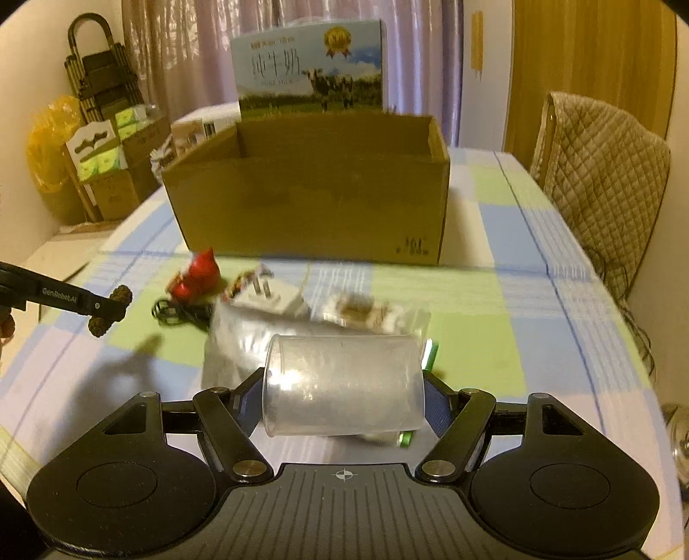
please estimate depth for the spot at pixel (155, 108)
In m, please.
1.175m

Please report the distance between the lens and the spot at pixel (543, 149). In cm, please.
58.8cm

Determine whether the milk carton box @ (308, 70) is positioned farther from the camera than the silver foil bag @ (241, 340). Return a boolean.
True

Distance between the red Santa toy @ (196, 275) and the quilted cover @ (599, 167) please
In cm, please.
84.1cm

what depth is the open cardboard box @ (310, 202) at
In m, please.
0.333m

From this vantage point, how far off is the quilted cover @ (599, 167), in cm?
53.5cm

